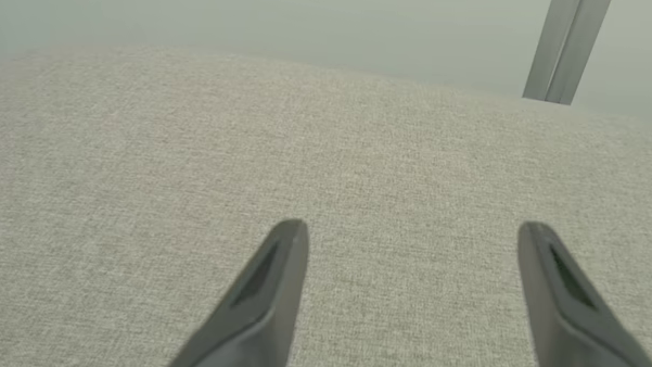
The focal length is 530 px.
Operator: From where this photo was taken, how far away is the spot at pixel column 425, row 290?
Robot: It's about 23.9 cm away.
Operator: how far is the spot at pixel column 292, row 189 from the spot at pixel column 425, row 290 in real life
Robot: It comes to 9.7 cm.
Operator: Estimate how far from the lens the spot at pixel column 16, row 148 is.
Robot: Depth: 32.4 cm.
Operator: Distance of the spot at pixel column 292, row 189 from the lens?
Robot: The spot at pixel column 292, row 189 sits about 29.5 cm away.
Operator: Is the spot at pixel column 263, row 353 or is the spot at pixel column 176, row 193 the farther one from the camera?
Robot: The spot at pixel column 176, row 193 sits farther back.
Operator: If you measured straight from the spot at pixel column 16, row 148 to the spot at pixel column 176, row 193 with a ruler, what would you get?
Robot: Roughly 10.7 cm.
Operator: If I'm looking through this camera, how far away is the spot at pixel column 507, row 344?
Robot: Estimated at 21.6 cm.
